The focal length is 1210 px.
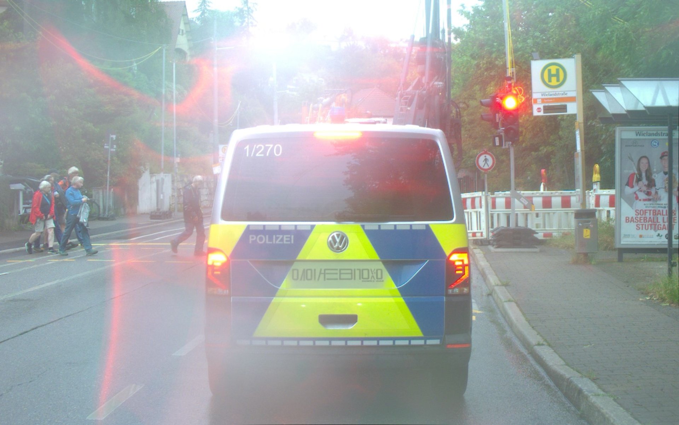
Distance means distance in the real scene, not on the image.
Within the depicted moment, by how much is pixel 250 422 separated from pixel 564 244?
17.2 meters

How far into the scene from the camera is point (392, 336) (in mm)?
7879

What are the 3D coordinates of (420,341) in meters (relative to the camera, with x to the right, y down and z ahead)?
(0.54, 0.86, 7.88)

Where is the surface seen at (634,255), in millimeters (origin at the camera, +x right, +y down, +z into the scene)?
(4897, 776, 19990)

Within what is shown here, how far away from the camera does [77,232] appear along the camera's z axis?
23.8 metres

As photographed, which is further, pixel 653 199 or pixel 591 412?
pixel 653 199

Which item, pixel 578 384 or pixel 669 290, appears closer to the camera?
pixel 578 384

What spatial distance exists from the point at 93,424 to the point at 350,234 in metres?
2.06

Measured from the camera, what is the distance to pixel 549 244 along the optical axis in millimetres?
23045

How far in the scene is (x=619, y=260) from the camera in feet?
67.3

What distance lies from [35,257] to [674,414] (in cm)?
1755

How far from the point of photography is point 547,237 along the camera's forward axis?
980 inches

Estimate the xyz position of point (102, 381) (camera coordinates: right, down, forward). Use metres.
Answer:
(-1.83, 1.34, 9.45)

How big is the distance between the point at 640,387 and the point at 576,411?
572 millimetres

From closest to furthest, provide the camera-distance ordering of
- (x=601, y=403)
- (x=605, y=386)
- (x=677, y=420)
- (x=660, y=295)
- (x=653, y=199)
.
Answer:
(x=677, y=420) → (x=601, y=403) → (x=605, y=386) → (x=660, y=295) → (x=653, y=199)

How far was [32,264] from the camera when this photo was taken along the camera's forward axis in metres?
21.7

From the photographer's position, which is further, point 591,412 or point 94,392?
point 94,392

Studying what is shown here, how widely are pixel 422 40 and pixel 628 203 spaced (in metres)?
39.4

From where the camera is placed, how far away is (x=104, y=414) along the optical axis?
8.19 meters

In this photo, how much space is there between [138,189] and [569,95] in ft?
92.4

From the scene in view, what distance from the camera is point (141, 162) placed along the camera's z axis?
45440 millimetres

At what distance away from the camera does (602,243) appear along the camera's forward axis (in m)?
19.6

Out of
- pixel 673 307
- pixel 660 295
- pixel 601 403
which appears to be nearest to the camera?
pixel 601 403
